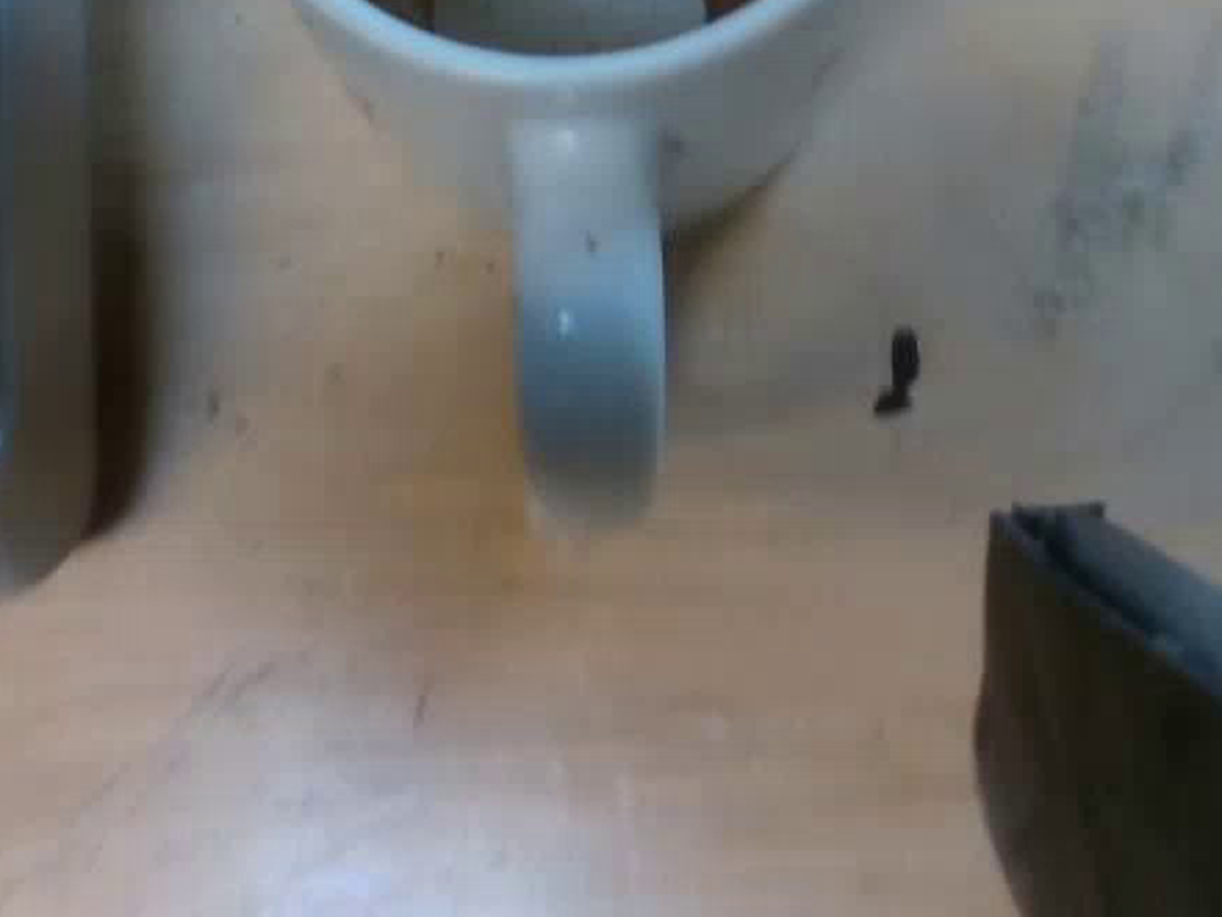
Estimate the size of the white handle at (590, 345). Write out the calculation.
True size ~ 4.7 cm
Opposite edges: (583, 126), (597, 522)
Apparent size = sqrt((597 - 583)**2 + (522 - 126)**2) = 396 px
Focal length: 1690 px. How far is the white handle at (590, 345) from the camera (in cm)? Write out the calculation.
Depth = focal length * true size / apparent size = 1690 * 4.7 / 396 = 20.1 cm
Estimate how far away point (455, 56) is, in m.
0.174
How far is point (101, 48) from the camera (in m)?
0.278
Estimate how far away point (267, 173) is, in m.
0.272
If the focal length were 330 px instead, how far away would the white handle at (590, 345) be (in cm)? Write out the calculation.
Depth = focal length * true size / apparent size = 330 * 4.7 / 396 = 3.9 cm
